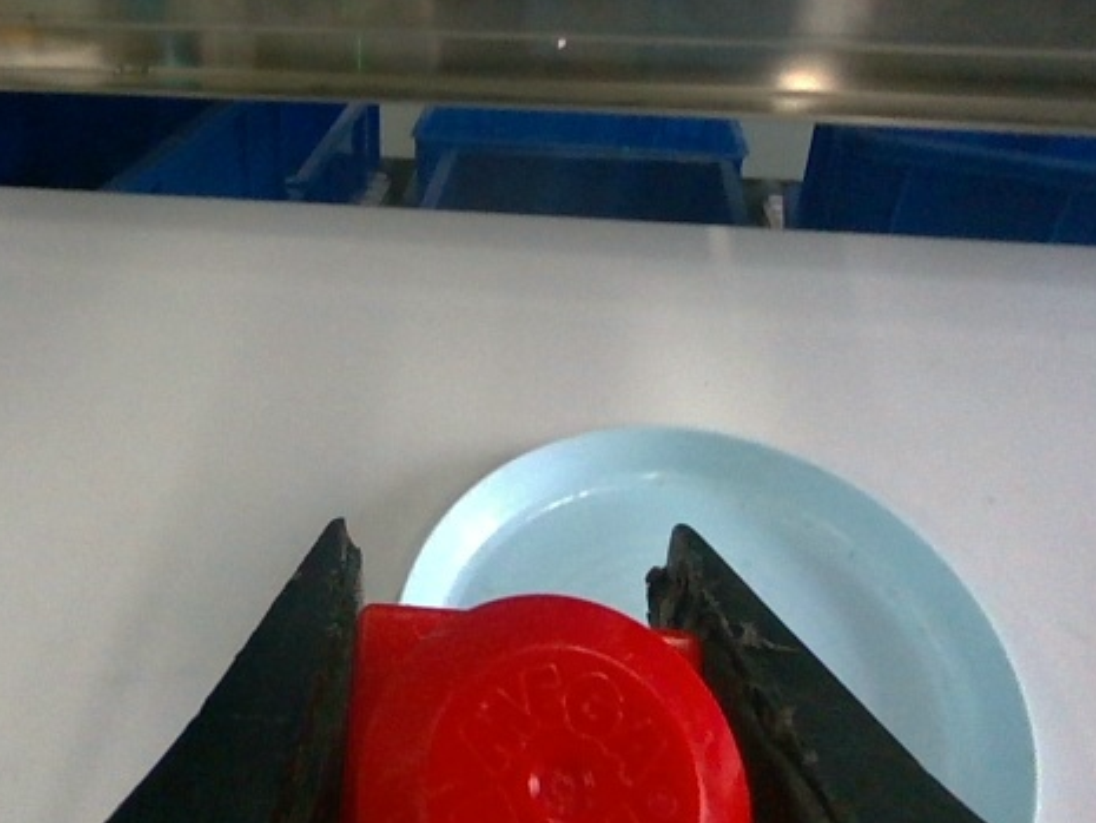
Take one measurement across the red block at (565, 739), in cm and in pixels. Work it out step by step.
True size ≈ 2.9 cm
Endpoints: (354, 739), (734, 739)
Size in pixels = 734 − 354 = 380 px
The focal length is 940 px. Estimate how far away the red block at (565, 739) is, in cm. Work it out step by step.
Distance = focal length × true size / size in pixels = 940 × 2.9 / 380 = 7.2 cm
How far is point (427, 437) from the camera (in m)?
0.380
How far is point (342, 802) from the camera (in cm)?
7.3
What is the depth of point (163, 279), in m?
0.473
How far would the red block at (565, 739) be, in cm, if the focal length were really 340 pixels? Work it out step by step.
Distance = focal length × true size / size in pixels = 340 × 2.9 / 380 = 2.6 cm
